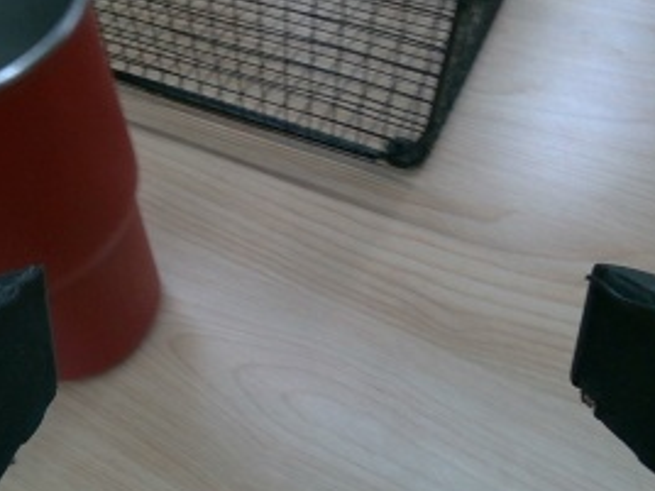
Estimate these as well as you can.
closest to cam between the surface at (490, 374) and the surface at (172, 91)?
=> The surface at (490, 374) is closer to the camera.
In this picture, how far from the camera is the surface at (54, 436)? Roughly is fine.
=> About 182 mm.
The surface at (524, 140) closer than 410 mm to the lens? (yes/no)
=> yes
